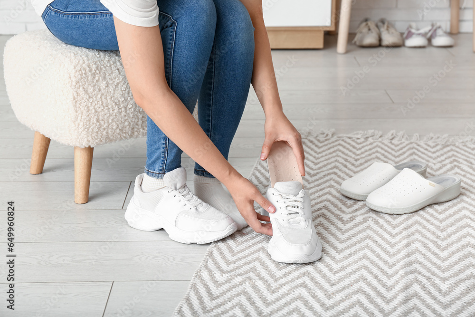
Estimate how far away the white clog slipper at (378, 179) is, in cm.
263.3
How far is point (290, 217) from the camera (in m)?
2.387
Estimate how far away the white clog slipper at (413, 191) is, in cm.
255.9
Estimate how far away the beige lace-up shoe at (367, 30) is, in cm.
452.7
